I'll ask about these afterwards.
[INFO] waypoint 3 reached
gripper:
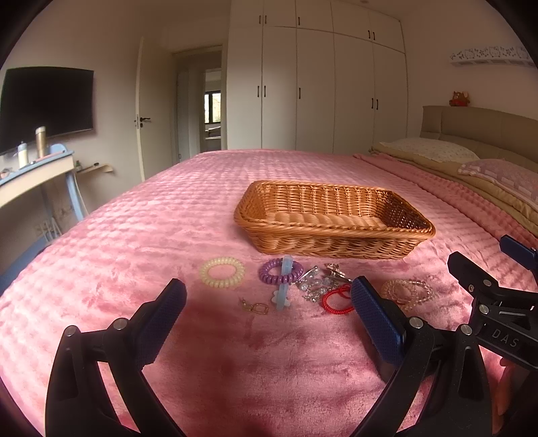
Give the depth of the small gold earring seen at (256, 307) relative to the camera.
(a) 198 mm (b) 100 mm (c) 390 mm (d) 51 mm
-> (a) 198 mm
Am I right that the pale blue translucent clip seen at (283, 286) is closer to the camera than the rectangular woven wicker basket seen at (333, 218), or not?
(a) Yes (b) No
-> (a) Yes
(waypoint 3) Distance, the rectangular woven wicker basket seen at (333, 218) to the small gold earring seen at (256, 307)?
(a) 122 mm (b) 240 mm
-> (b) 240 mm
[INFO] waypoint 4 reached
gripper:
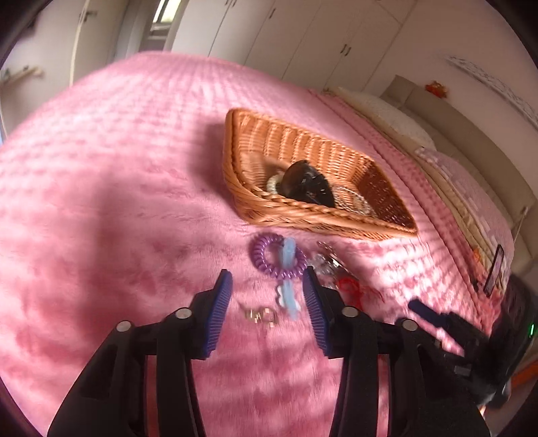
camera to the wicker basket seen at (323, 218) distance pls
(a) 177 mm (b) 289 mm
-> (a) 177 mm
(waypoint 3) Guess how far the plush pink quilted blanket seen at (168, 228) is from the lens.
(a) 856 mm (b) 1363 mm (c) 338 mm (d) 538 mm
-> (c) 338 mm
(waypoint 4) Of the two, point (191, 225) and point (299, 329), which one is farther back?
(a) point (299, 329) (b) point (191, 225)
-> (b) point (191, 225)
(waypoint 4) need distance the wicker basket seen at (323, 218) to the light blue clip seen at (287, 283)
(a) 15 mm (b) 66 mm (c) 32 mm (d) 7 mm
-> (b) 66 mm
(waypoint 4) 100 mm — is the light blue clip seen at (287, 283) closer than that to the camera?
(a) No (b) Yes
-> (a) No
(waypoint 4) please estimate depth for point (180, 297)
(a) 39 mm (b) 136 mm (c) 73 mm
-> (b) 136 mm
